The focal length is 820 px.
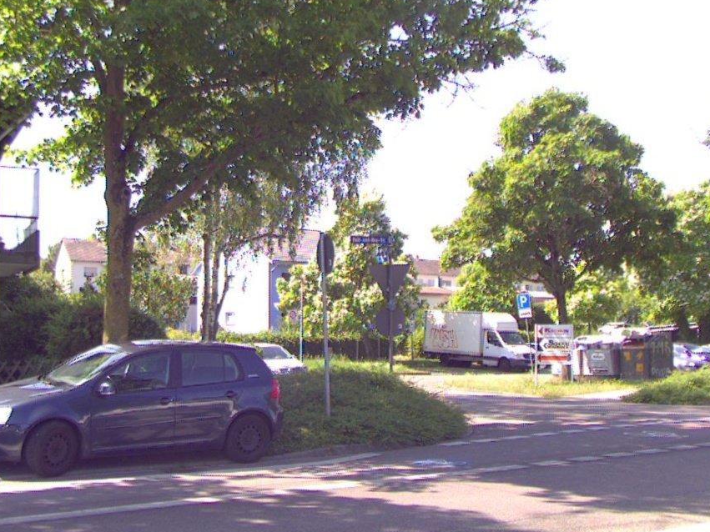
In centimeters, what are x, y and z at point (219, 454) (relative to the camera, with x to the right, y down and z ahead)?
(-173, 232, 1027)

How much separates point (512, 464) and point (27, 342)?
1263 cm

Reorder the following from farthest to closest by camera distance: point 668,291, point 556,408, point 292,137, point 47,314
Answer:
1. point 668,291
2. point 556,408
3. point 47,314
4. point 292,137

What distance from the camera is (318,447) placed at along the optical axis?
11294 millimetres

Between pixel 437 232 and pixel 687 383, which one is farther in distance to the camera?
pixel 437 232

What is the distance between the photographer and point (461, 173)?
29998mm

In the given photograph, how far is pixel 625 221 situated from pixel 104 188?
22.8 metres

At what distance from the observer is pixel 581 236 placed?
33.0 m

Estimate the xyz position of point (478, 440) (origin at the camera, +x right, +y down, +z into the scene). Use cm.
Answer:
(175, 243, 1217)

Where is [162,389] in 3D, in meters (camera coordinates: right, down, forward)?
(-2.33, 1.44, 9.67)

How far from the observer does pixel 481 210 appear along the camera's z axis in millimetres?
29622

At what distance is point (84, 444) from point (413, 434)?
5.44 metres

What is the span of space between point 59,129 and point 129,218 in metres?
3.75

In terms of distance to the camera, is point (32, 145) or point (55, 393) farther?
point (32, 145)

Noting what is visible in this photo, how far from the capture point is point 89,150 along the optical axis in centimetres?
1567

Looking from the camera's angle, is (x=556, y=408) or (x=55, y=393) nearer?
(x=55, y=393)

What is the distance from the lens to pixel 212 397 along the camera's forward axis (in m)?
10.0

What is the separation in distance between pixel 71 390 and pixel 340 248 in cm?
3591

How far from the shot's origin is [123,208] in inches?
528

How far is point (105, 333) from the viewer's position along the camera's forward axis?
12540 millimetres

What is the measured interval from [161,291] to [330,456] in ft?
55.5

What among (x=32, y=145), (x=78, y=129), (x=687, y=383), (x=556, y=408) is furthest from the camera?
(x=687, y=383)

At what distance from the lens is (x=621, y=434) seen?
1288 cm
